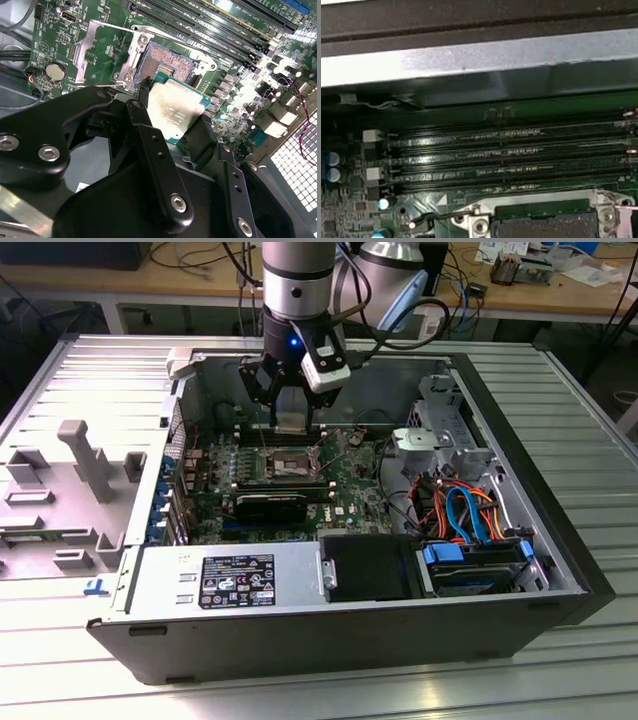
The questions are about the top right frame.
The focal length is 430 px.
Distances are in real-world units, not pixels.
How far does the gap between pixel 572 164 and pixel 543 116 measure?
0.102 feet

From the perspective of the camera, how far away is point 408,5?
9.8cm

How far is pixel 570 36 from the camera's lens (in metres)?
0.094

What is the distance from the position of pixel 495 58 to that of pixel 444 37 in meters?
0.012

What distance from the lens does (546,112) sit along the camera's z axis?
0.240 meters

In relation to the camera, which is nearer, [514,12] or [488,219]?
[514,12]

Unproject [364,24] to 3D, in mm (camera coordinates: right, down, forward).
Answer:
(-26, -21, 99)

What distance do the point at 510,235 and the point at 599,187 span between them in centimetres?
5.6

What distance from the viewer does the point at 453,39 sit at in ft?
0.319

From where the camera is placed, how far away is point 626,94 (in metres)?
0.234

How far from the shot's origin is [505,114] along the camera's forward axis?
0.797ft

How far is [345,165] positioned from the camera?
0.254 meters

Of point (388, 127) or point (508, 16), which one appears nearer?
point (508, 16)

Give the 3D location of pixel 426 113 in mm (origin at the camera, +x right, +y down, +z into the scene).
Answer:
(-29, -3, 249)

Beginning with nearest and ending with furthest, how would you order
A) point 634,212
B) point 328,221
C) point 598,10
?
point 598,10 → point 634,212 → point 328,221

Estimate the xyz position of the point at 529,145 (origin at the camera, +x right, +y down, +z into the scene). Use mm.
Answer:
(29, 15, 240)

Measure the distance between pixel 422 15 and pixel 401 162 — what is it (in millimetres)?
159

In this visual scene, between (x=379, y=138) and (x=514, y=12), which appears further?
(x=379, y=138)

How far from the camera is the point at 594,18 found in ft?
0.308

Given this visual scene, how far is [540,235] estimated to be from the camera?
9.24 inches

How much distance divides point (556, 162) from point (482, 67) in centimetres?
15.1

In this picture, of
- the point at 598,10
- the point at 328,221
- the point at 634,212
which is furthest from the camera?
the point at 328,221

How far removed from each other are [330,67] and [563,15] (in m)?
0.054
